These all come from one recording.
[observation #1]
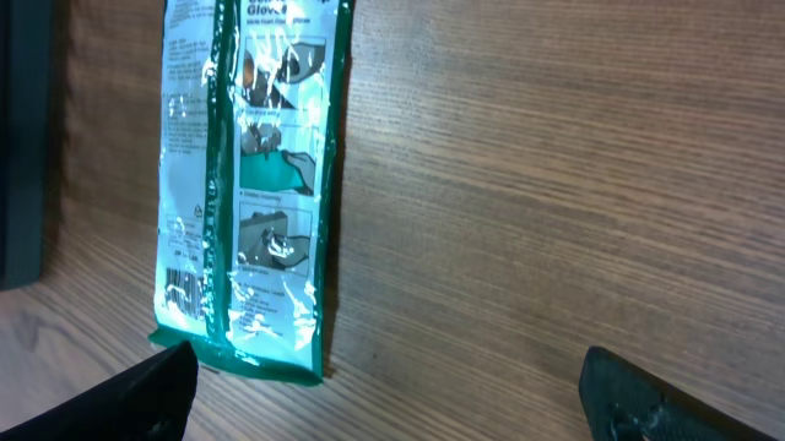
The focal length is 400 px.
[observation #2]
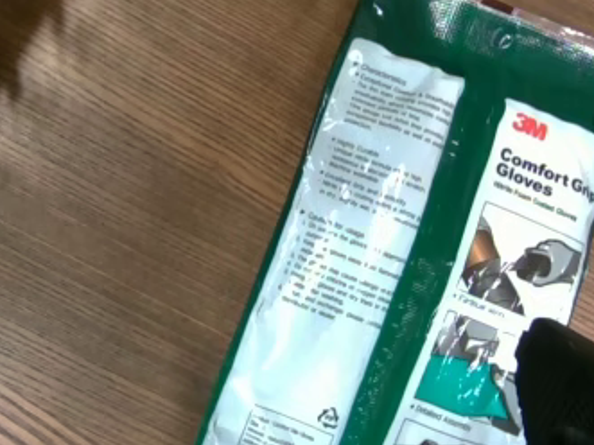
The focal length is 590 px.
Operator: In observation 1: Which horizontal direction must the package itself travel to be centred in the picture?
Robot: right
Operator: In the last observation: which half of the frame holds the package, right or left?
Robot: right
